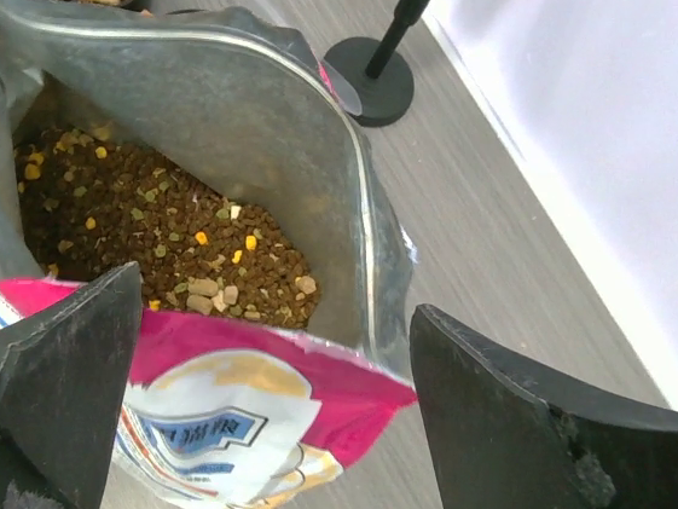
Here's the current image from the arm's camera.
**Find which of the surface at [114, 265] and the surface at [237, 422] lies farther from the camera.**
The surface at [114, 265], I'd say.

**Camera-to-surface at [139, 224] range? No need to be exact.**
Its depth is about 33cm.

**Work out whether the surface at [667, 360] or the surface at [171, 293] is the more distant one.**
That's the surface at [667, 360].

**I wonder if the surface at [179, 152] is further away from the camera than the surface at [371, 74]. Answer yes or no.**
no

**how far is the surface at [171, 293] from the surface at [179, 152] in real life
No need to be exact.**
Best guess: 10cm.

